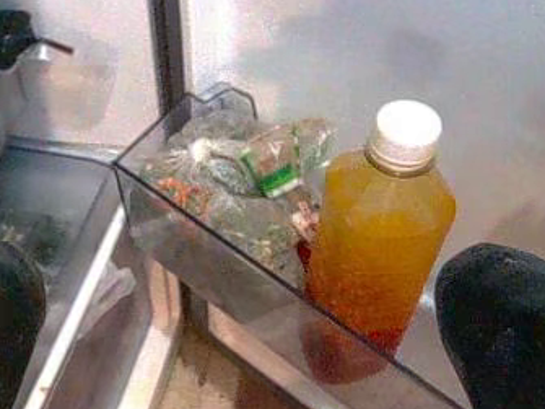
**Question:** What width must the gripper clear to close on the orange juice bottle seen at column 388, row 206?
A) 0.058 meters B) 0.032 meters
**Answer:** A

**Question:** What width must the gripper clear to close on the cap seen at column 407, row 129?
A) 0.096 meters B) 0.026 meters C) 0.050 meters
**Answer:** B

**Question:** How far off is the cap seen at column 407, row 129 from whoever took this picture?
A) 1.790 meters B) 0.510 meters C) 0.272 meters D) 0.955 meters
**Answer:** C

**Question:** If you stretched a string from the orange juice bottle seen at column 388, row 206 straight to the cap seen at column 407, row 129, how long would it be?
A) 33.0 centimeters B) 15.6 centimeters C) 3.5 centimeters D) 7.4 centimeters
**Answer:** C

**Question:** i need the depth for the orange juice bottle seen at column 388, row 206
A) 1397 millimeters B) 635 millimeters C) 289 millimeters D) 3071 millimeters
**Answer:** C

